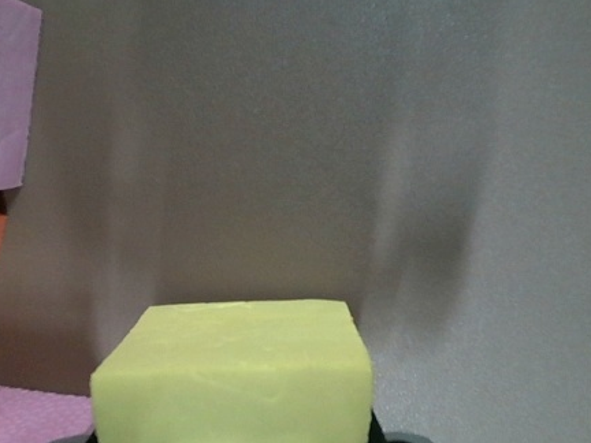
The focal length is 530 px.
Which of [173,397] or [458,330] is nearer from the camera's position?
[173,397]

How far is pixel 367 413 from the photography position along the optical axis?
0.12m

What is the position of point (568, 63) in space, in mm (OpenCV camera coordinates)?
(84, -49, 162)

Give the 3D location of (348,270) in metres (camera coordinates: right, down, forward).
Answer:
(0.017, 0.016, 0.174)

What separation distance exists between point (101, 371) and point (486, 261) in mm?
119

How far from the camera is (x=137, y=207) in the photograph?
0.581 feet

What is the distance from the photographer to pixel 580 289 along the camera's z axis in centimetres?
17.0

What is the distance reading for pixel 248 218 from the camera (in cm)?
17.5

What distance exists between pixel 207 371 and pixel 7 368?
114 mm

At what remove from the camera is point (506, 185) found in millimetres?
168

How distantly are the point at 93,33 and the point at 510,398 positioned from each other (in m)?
0.18

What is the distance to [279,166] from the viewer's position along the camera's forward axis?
0.17 m

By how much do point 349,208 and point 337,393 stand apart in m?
0.07

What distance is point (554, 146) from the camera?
6.51 inches

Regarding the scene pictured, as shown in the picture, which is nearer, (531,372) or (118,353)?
(118,353)

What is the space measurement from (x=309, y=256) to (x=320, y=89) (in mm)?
54

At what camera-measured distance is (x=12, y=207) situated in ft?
0.59

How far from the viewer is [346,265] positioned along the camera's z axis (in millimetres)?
174

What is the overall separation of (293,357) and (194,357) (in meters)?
0.02

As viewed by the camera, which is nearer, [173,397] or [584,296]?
[173,397]

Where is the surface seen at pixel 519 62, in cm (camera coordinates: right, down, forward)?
(6.9, -4.9, 16.3)
